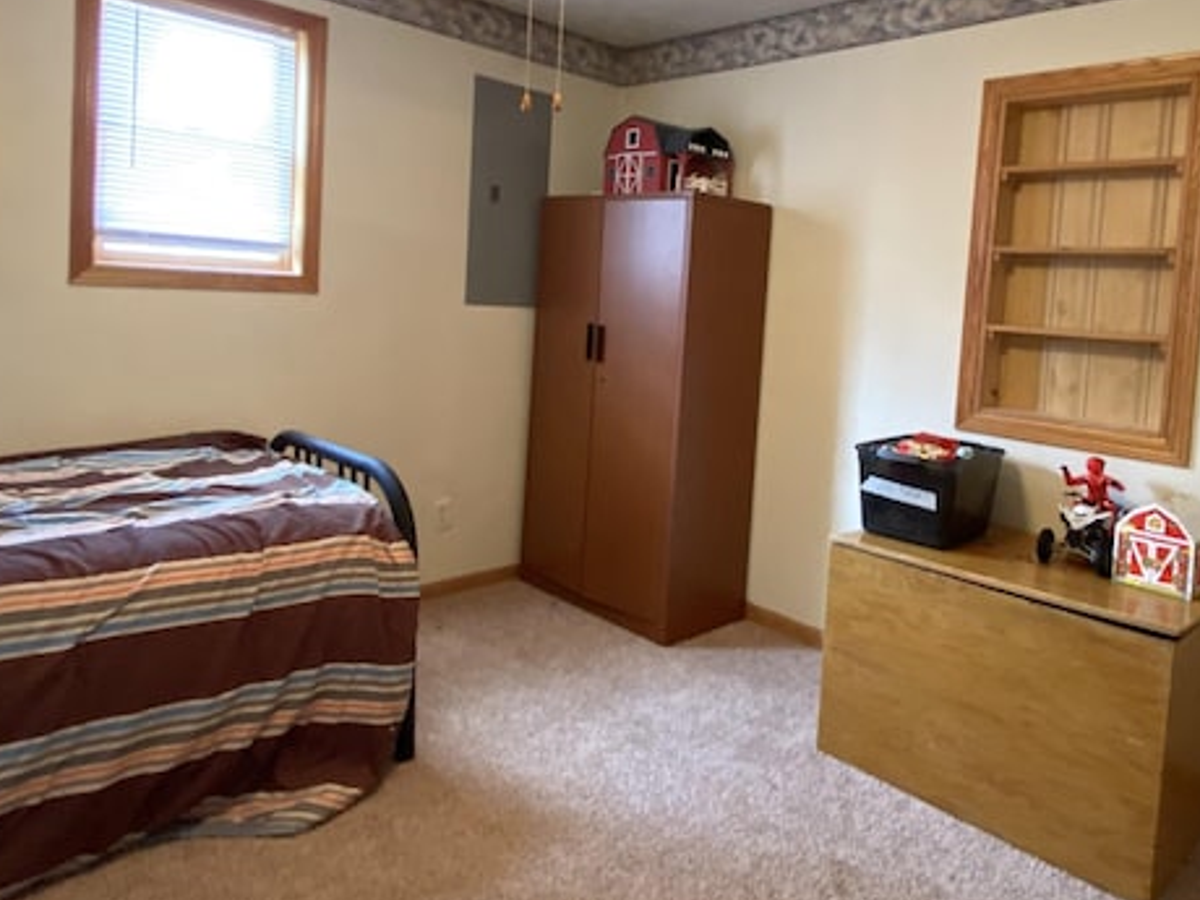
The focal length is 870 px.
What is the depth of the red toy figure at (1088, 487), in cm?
243.2
